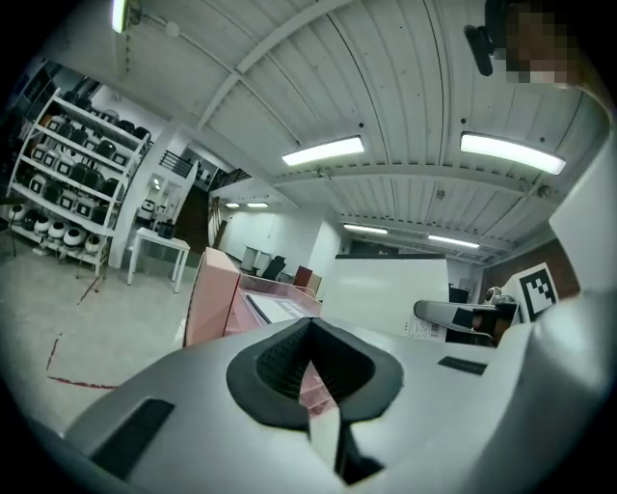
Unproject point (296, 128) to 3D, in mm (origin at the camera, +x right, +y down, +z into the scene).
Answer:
(-186, -1715, 1776)

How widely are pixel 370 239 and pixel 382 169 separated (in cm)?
279.0

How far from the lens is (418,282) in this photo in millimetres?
183

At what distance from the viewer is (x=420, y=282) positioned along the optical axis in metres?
0.18

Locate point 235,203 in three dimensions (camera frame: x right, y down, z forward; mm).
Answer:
(-2775, -1643, 5038)

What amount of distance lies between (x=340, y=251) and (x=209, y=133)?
14.946ft

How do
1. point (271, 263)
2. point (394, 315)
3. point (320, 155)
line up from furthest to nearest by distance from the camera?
point (271, 263)
point (320, 155)
point (394, 315)

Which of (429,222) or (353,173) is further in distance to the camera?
(429,222)

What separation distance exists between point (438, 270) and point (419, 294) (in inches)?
1.87

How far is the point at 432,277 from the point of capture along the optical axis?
176mm

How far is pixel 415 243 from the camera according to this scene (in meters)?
3.96

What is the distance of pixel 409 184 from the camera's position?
208.7 cm

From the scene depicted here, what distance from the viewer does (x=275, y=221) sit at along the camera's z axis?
15.358ft

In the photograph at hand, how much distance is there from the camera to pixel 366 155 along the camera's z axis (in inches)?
74.09

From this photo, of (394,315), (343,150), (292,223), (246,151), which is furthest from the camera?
(292,223)

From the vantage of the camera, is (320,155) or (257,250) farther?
(257,250)

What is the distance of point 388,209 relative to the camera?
309.9 centimetres

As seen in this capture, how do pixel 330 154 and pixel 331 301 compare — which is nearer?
pixel 331 301

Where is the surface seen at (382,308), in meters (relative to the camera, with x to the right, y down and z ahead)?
(0.109, 0.093, 0.195)

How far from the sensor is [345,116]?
1.36 m

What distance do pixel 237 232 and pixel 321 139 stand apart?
4.84 metres

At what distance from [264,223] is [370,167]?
3832mm

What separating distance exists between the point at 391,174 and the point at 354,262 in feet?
7.16
